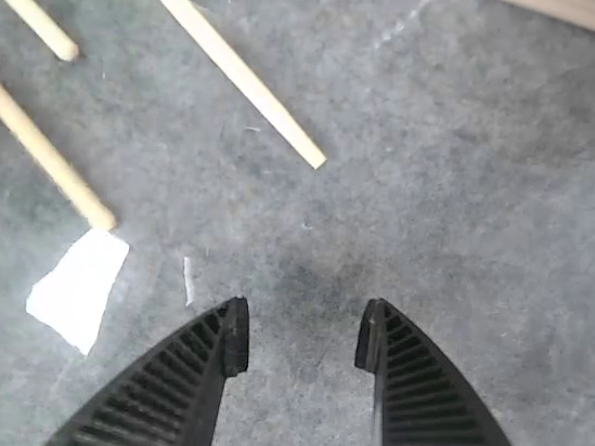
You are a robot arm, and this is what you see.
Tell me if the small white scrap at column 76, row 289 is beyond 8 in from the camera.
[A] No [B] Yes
[A]
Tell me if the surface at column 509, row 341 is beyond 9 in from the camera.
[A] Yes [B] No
[B]
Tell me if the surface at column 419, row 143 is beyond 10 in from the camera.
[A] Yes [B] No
[B]
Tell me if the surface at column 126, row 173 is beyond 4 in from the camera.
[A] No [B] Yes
[B]
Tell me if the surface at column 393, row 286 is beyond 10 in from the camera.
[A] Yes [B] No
[B]
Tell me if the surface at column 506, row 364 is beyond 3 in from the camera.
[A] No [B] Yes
[B]
